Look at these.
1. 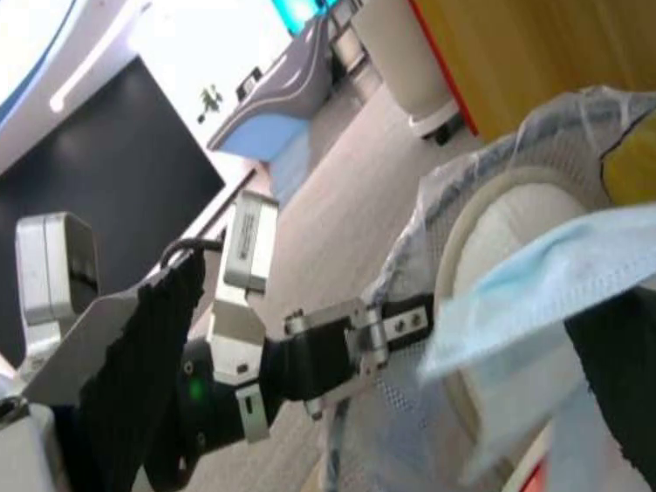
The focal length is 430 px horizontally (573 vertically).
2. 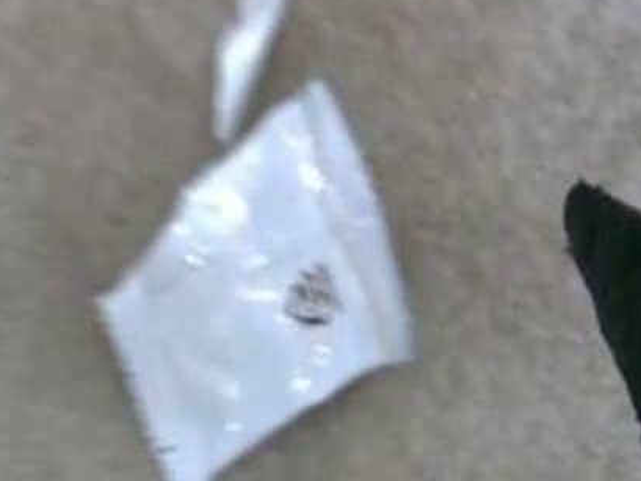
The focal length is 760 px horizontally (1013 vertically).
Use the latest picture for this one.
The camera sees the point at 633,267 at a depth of 116 millimeters.
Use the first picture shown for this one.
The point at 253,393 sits 217 millimeters from the camera.
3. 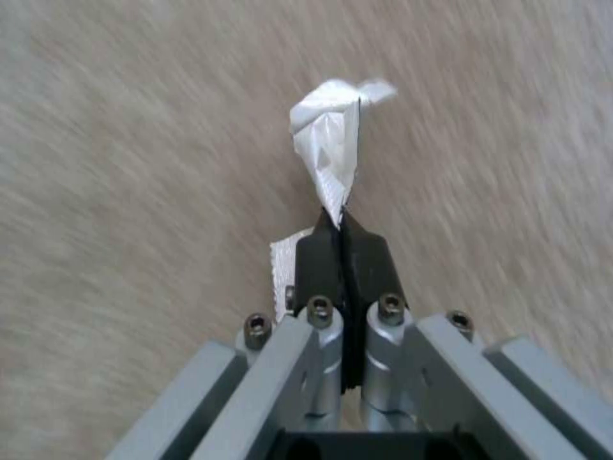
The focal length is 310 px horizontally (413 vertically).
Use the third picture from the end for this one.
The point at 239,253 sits 202 millimeters from the camera.
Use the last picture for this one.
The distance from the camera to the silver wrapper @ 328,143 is 130 millimeters.
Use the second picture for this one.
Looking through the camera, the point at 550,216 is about 247 millimeters away.
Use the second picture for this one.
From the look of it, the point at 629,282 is 117 millimeters from the camera.
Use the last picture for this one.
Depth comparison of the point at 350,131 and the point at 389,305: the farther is the point at 350,131.
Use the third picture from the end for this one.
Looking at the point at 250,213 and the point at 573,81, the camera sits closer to the point at 250,213.
